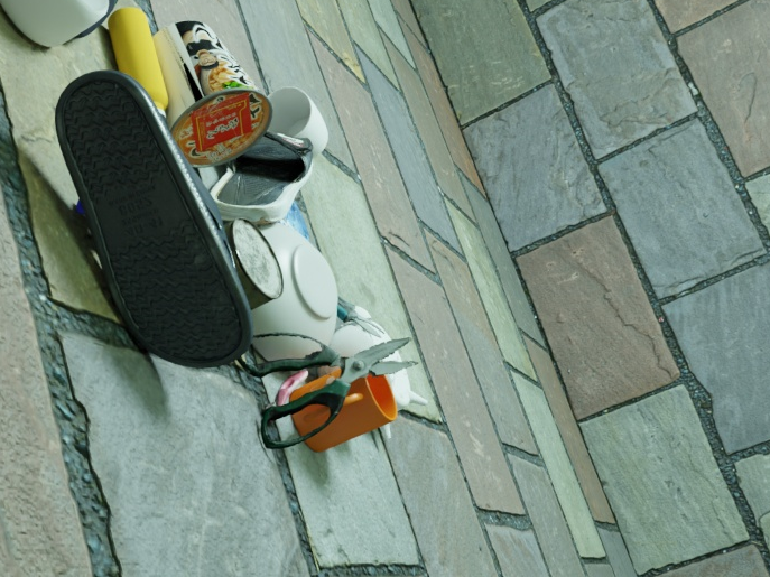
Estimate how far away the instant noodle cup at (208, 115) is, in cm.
114.0
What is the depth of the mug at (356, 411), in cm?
113.7
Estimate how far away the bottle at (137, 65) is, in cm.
108.8
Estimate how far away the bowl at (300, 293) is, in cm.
116.3
